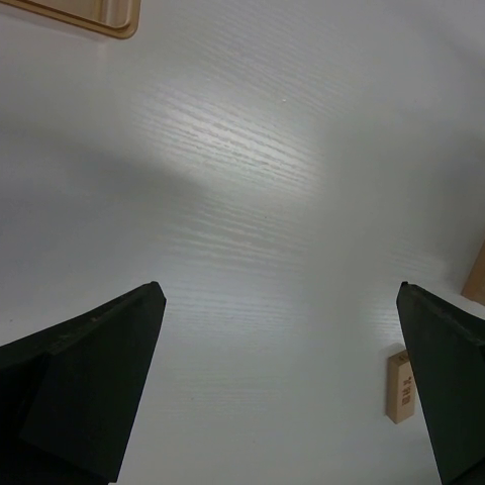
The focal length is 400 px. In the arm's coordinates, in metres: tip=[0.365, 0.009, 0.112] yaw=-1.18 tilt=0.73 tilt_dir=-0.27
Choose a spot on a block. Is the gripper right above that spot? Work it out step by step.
Block: pixel (400, 383)
Where the gripper would land: (198, 226)
Error right in the picture ≈ 0.178 m
Error up in the picture ≈ -0.179 m
Picture right, in the arm's axes = (cos(yaw), sin(yaw)) = (cos(-1.18), sin(-1.18)) = (0.381, -0.925)
Picture up, in the arm's axes = (-sin(yaw), cos(yaw)) = (0.925, 0.381)
Move = error right · picture right + error up · picture up = 0.178 · (0.381, -0.925) + (-0.179) · (0.925, 0.381) = (-0.098, -0.233) m
New position = tip + move = (0.365, 0.009) + (-0.098, -0.233) = (0.267, -0.224) m
Distance to move = √((-0.098)² + (-0.233)²) = 0.253 m
Lined up (within 0.02 m)? 0.253 ≥ 0.02, so no
